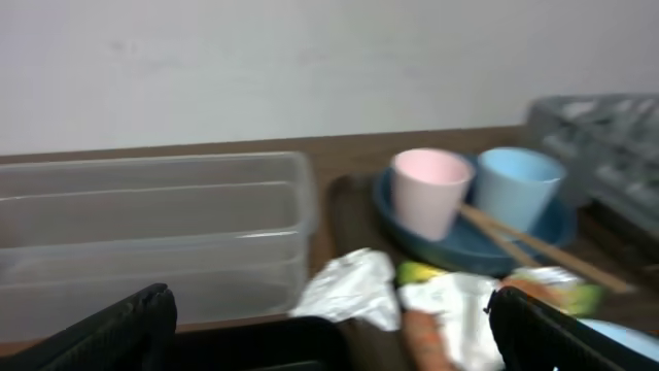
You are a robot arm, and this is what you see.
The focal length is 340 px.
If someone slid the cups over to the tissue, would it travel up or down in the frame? Down
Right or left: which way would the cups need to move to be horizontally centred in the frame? Left
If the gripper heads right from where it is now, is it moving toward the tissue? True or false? True
